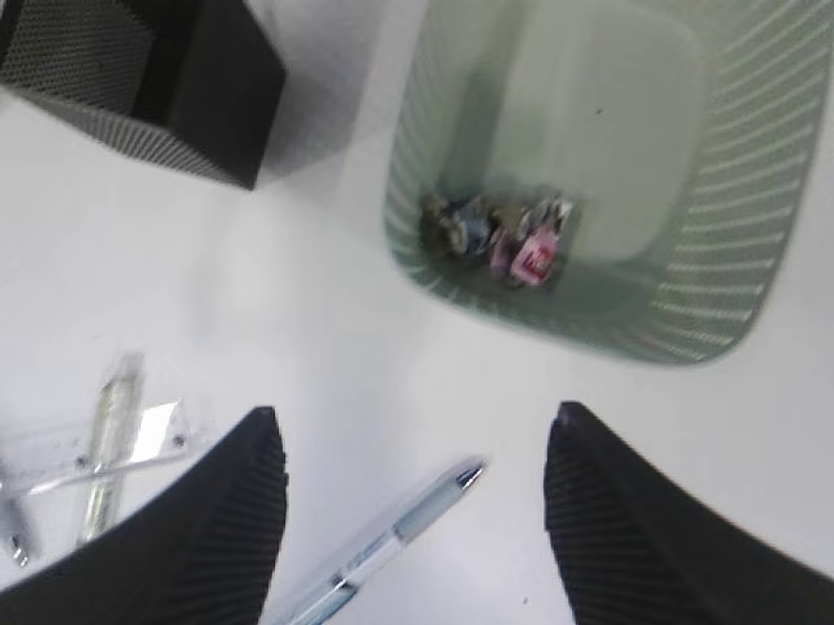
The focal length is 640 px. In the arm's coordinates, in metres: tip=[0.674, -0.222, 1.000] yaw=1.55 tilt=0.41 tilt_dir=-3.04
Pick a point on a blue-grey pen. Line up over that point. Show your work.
Blue-grey pen: pixel (391, 534)
Going straight down, the gripper lands at: (426, 327)
Offset right in the image ≈ -0.017 m
Offset up in the image ≈ -0.100 m
Image right, in the arm's axes = (cos(yaw), sin(yaw)) = (cos(1.55), sin(1.55)) = (0.021, 1.000)
Image up, in the arm's axes = (-sin(yaw), cos(yaw)) = (-1.000, 0.021)
Move = offset right × image right + offset up × image up = -0.017 × (0.021, 1.000) + (-0.100) × (-1.000, 0.021) = (0.100, -0.019) m
Goal = tip + move = (0.674, -0.222) + (0.100, -0.019) = (0.774, -0.241) m
Length of the move = √(0.100² + (-0.019)²) = 0.102 m
Lined up before moving (within 0.02 m)? 0.102 ≥ 0.02, so no
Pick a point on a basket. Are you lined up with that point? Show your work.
Basket: pixel (585, 168)
Going straight down, the gripper lands at: (426, 327)
Offset right in the image ≈ 0.082 m
Offset up in the image ≈ 0.082 m
Image right, in the arm's axes = (cos(yaw), sin(yaw)) = (cos(1.55), sin(1.55)) = (0.021, 1.000)
Image up, in the arm's axes = (-sin(yaw), cos(yaw)) = (-1.000, 0.021)
Move = offset right × image right + offset up × image up = 0.082 × (0.021, 1.000) + 0.082 × (-1.000, 0.021) = (-0.080, 0.084) m
Goal = tip + move = (0.674, -0.222) + (-0.080, 0.084) = (0.594, -0.138) m
Length of the move = √((-0.080)² + 0.084²) = 0.116 m
Lined up (within 0.02 m)? 0.116 ≥ 0.02, so no
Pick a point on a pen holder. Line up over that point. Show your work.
Pen holder: pixel (145, 80)
Going straight down, the gripper lands at: (426, 327)
Offset right in the image ≈ -0.148 m
Offset up in the image ≈ 0.130 m
Image right, in the arm's axes = (cos(yaw), sin(yaw)) = (cos(1.55), sin(1.55)) = (0.021, 1.000)
Image up, in the arm's axes = (-sin(yaw), cos(yaw)) = (-1.000, 0.021)
Move = offset right × image right + offset up × image up = -0.148 × (0.021, 1.000) + 0.130 × (-1.000, 0.021) = (-0.133, -0.145) m
Goal = tip + move = (0.674, -0.222) + (-0.133, -0.145) = (0.541, -0.367) m
Length of the move = √((-0.133)² + (-0.145)²) = 0.197 m
Lined up before moving (within 0.02 m)? 0.197 ≥ 0.02, so no
